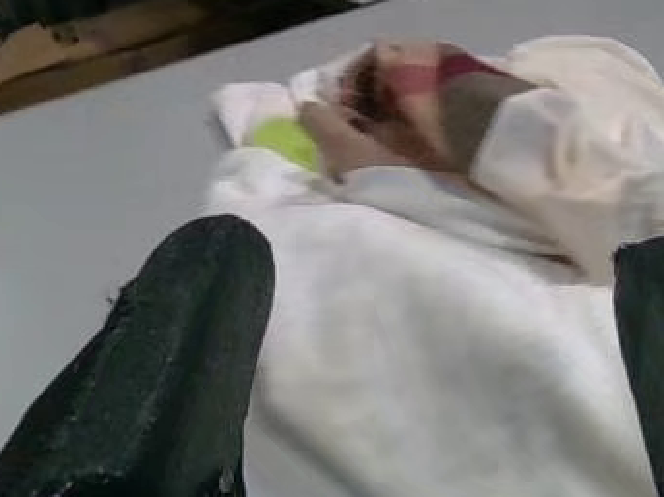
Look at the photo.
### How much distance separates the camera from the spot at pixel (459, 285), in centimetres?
25.7

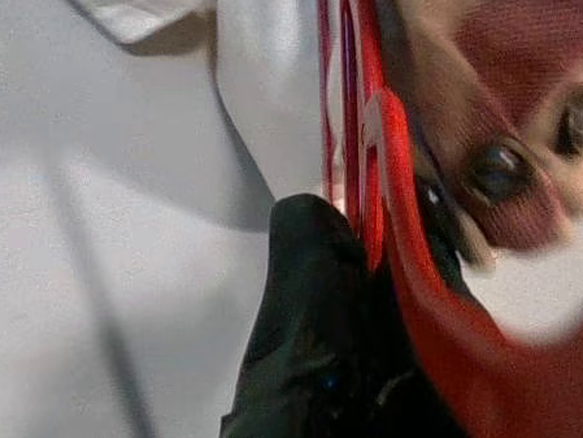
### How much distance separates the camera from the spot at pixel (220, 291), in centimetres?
23.8

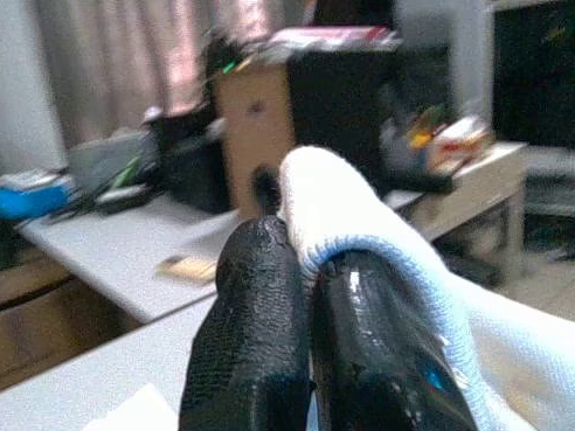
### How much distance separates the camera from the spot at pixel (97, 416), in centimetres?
52.9

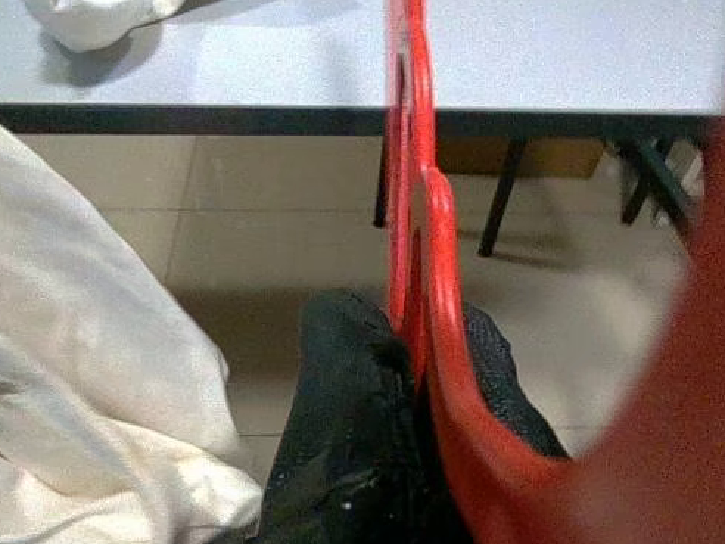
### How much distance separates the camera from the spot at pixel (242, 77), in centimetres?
29.3

